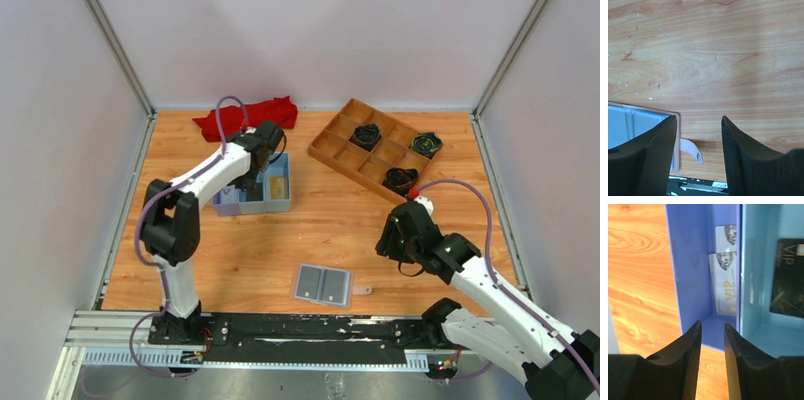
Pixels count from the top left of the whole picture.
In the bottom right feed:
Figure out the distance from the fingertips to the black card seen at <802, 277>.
about 11.3 cm
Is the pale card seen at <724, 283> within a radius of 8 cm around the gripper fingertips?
nope
